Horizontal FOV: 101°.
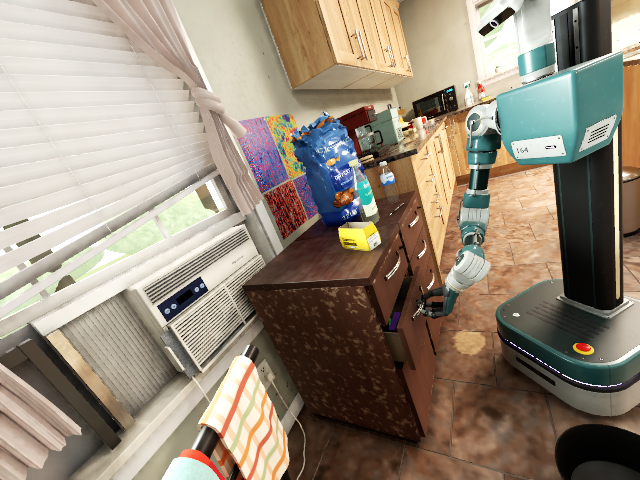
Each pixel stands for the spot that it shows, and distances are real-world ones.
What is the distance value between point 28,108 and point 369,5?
2413 millimetres

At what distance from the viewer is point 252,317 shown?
1065mm

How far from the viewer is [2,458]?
508 millimetres

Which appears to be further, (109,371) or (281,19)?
(281,19)

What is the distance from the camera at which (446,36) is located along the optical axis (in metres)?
3.30

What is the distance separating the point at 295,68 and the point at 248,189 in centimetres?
91.2

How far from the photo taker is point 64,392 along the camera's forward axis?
647 millimetres

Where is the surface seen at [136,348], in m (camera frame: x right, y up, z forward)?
(-0.575, -0.340, 0.833)

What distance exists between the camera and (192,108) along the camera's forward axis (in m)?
1.08

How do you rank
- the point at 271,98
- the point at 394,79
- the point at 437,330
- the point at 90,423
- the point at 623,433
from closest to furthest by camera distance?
the point at 90,423, the point at 623,433, the point at 437,330, the point at 271,98, the point at 394,79

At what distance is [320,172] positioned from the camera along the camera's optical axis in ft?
3.88

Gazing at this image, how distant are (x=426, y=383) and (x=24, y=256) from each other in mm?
1319

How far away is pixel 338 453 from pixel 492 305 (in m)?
1.08

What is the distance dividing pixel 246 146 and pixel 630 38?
366.2cm

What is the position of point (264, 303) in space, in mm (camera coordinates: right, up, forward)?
(-209, -240, 1004)

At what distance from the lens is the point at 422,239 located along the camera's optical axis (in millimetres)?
1333

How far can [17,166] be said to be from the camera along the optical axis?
64.3cm

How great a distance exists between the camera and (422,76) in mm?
3589

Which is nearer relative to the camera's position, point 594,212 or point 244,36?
point 594,212

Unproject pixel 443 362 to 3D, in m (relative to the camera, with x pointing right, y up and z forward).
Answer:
(0.579, -0.575, 1.248)

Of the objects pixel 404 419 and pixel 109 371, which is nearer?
pixel 109 371

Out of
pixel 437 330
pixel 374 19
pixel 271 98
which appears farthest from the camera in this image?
pixel 374 19

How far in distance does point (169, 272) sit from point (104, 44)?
29.79 inches
